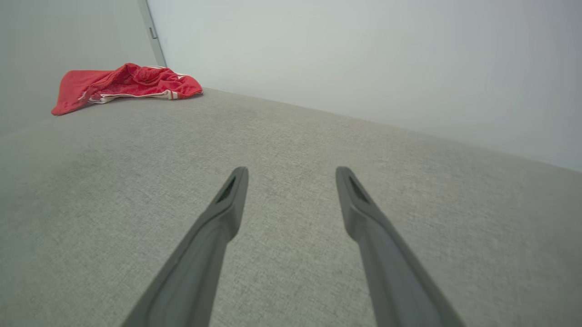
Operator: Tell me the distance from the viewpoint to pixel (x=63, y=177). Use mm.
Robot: It's about 260 millimetres away.
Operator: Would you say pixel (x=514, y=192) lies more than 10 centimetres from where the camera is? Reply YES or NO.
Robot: YES
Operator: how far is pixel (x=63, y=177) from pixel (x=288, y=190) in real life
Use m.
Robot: Looks like 0.273 metres.
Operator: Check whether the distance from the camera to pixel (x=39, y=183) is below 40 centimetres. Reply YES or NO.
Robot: YES
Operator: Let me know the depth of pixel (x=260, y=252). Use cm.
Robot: About 18.3 centimetres from the camera.
